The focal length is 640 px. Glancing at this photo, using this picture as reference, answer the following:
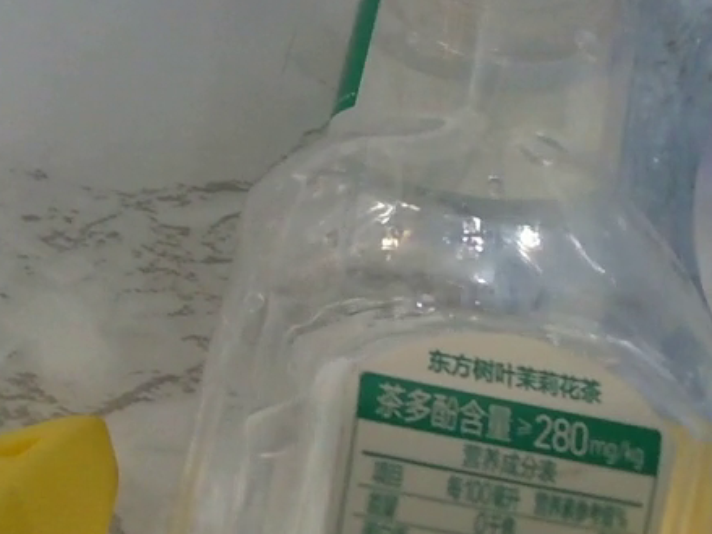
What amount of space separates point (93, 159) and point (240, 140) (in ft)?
0.08

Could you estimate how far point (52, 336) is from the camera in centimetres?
10.3

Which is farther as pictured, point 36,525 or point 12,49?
point 12,49

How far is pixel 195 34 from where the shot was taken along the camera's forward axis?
11.0cm

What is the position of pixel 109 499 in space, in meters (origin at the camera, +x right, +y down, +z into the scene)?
(-0.037, 0.035, 0.095)

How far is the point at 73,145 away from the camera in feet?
0.34

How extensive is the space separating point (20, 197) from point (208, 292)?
3.4cm

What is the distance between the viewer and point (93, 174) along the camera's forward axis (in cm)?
10.5

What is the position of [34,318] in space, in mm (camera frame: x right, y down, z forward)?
(-52, 8, 102)

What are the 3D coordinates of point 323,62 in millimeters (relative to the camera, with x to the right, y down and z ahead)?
(-6, -38, 116)

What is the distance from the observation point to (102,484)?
93mm

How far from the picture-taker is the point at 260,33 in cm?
11.3

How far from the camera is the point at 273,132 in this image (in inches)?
4.45

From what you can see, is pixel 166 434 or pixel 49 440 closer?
pixel 49 440

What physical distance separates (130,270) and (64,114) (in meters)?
0.03

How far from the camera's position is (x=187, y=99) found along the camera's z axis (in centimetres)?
10.9

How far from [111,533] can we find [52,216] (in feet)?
0.17

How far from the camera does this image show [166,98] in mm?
109

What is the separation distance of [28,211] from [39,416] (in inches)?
1.29

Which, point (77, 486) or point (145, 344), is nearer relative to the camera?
point (77, 486)
